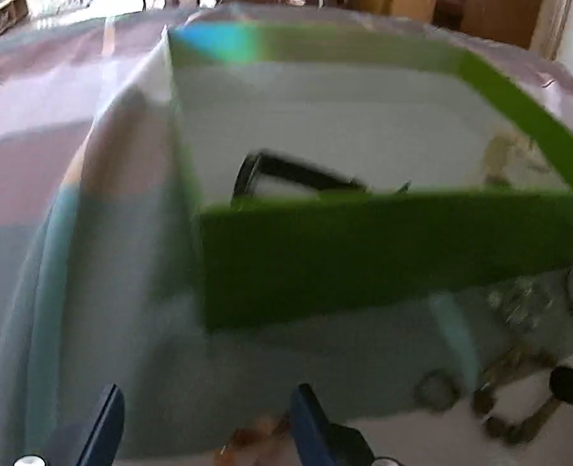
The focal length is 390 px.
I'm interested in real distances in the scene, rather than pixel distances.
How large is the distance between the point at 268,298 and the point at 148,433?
72mm

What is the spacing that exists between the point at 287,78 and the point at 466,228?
7.90 inches

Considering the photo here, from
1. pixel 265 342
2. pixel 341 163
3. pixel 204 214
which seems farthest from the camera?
pixel 341 163

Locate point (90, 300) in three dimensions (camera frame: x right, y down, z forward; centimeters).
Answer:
(-9.1, 3.0, 16.5)

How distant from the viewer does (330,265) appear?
0.15 metres

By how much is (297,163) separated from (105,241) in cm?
11.4

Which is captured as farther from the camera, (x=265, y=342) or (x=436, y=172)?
(x=436, y=172)

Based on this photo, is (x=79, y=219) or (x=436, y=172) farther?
(x=436, y=172)

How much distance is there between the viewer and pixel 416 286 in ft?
0.61

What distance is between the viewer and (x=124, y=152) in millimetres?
247

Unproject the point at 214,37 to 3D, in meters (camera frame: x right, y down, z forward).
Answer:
(-0.045, -0.146, 0.263)

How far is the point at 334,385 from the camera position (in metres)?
0.16

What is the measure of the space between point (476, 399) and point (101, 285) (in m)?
0.19

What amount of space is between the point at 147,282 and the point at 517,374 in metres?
0.20

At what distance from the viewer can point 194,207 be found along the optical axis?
121 millimetres

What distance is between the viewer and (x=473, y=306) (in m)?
0.20

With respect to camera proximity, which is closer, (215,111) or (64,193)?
(64,193)

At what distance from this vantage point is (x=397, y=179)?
262 mm

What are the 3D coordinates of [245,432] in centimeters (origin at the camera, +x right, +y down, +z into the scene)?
(-1.3, 7.5, 13.5)

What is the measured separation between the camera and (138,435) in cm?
12.6

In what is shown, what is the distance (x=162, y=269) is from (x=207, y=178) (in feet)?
0.25

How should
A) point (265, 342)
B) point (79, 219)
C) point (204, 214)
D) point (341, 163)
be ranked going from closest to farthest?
1. point (204, 214)
2. point (265, 342)
3. point (79, 219)
4. point (341, 163)

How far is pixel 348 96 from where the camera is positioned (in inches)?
12.85
